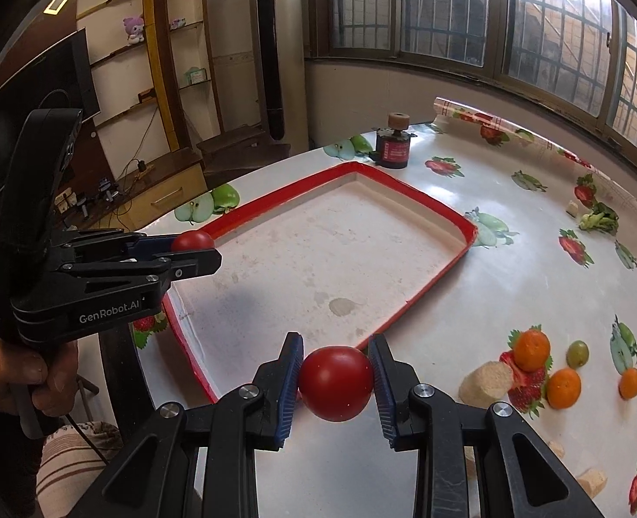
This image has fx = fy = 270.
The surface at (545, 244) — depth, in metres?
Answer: 0.273 m
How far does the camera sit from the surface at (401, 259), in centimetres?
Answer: 26.5 cm
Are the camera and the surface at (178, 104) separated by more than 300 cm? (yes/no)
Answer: no
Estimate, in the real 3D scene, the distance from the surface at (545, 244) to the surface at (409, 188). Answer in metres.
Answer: 0.215 m
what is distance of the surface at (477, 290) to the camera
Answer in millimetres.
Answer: 232 mm
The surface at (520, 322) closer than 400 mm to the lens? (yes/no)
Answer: yes
